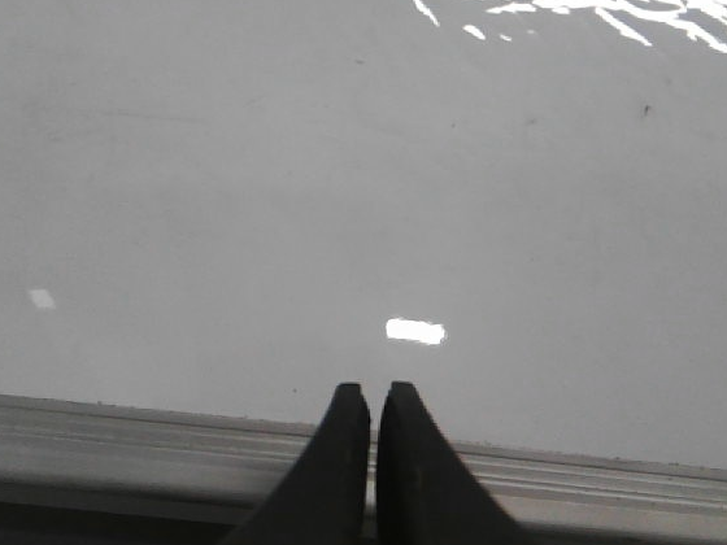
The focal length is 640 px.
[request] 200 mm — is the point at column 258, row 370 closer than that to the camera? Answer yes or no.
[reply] Yes
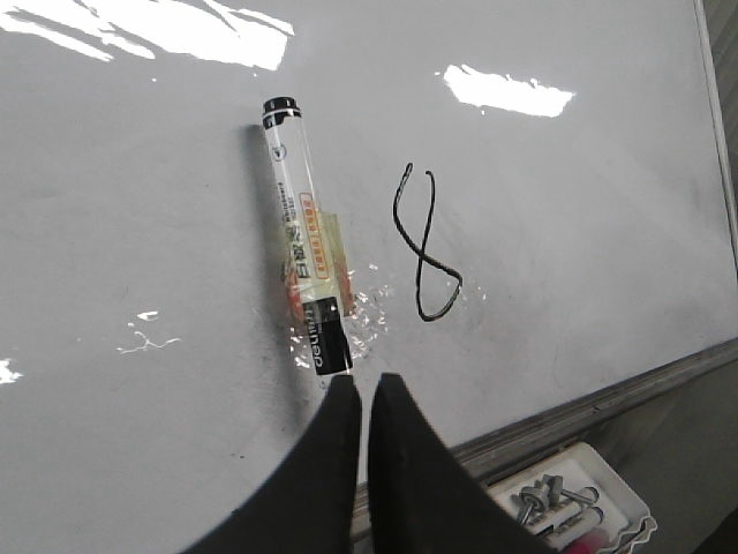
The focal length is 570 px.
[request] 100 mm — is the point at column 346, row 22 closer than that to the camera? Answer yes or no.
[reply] No
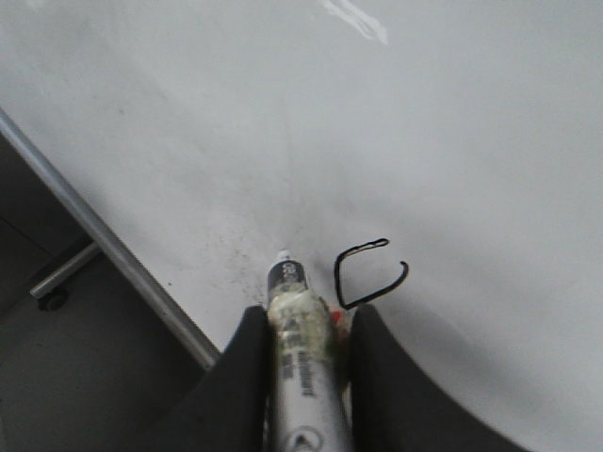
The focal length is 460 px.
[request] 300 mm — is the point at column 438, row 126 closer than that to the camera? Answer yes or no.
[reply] Yes
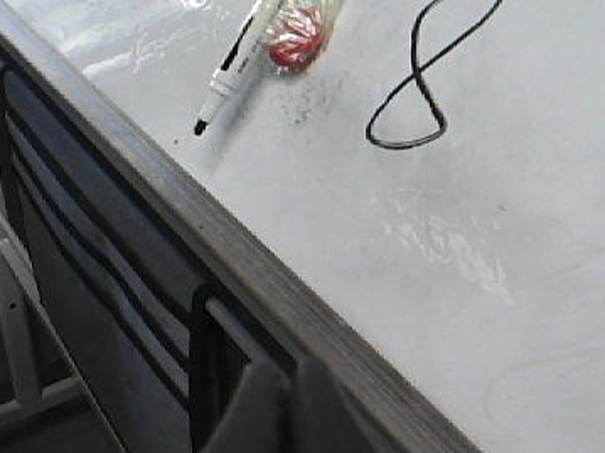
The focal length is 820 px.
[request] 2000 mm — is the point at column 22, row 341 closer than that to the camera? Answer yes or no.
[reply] Yes
